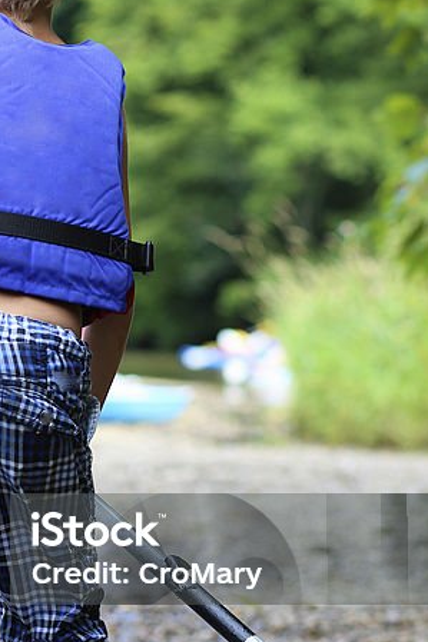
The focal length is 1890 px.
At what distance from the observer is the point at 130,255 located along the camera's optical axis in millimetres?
2741

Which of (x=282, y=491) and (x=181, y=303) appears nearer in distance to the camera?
(x=282, y=491)

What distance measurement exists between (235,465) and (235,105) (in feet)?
67.9

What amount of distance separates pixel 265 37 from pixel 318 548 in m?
23.8

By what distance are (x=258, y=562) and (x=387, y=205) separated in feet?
5.46

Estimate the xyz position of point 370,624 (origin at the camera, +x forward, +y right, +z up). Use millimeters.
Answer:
(5875, 480, -935)

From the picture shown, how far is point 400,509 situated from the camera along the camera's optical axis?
9.15 meters

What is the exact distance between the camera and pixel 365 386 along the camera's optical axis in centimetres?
1277

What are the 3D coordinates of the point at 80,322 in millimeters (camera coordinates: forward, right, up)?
(2712, -191, -2)

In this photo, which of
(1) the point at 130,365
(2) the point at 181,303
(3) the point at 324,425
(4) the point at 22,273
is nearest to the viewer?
(4) the point at 22,273

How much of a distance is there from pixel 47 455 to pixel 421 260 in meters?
3.39

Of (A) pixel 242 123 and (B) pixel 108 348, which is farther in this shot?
(A) pixel 242 123

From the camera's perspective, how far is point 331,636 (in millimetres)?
5551

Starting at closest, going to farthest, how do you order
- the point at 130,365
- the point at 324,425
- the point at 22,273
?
the point at 22,273 < the point at 324,425 < the point at 130,365

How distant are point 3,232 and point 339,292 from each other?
459 inches

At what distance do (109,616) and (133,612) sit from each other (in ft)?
0.36

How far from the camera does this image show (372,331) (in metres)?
13.0

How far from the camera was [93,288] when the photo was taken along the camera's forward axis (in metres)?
2.65

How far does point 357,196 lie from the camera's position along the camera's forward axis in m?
32.0

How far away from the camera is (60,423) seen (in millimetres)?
2607

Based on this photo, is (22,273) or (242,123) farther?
(242,123)

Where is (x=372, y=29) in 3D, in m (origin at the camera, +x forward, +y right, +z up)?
(30.19, 2.52, 4.64)

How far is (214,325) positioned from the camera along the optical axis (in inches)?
1275
